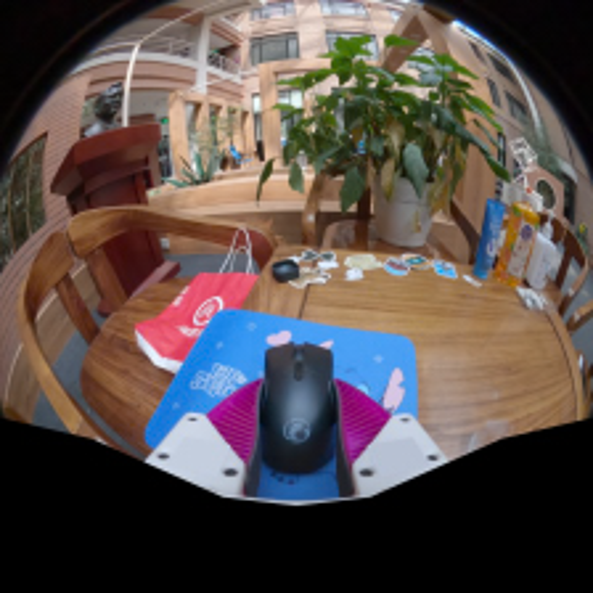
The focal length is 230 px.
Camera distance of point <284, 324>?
11.1 in

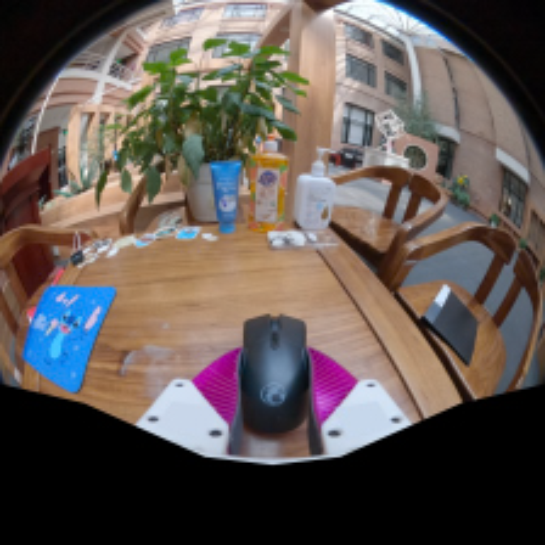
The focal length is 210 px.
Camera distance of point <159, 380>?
7.3 in

